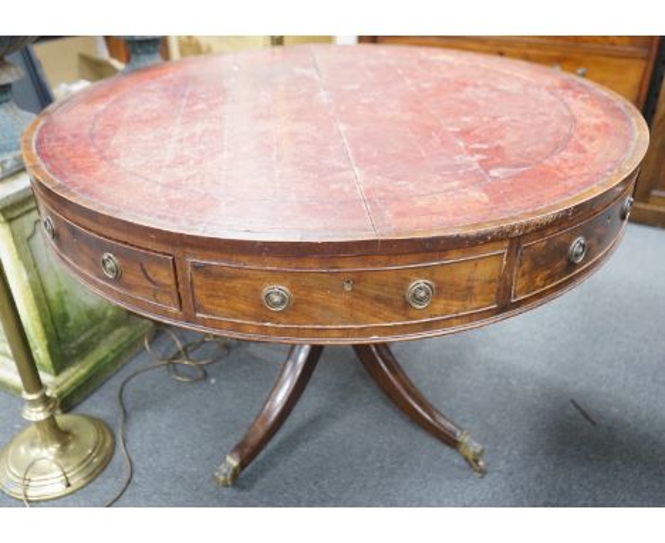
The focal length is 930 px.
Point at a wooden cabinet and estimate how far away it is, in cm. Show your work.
Location: (563, 53)
Edge pixels: (361, 39), (651, 67)
Size in the image = √((651 - 361)² + (67 - 39)²) = 291 px
Real size ≈ 92.7 cm
Distance from the camera = focal length × real size / size in the image = 930 × 92.7 / 291 = 296.3 cm
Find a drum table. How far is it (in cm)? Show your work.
Location: (334, 199)
Edge pixels: (40, 203), (628, 195)
Size in the image = √((628 - 40)² + (203 - 195)²) = 588 px
Real size ≈ 101.1 cm
Distance from the camera = focal length × real size / size in the image = 930 × 101.1 / 588 = 159.9 cm
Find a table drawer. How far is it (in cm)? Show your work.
Location: (344, 293)
Edge pixels: (193, 296), (495, 287)
Size in the image = √((495 - 193)² + (296 - 287)²) = 302 px
Real size ≈ 48.8 cm
Distance from the camera = focal length × real size / size in the image = 930 × 48.8 / 302 = 150.3 cm
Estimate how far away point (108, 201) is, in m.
1.55
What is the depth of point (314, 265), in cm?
147.3
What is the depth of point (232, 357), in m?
2.51
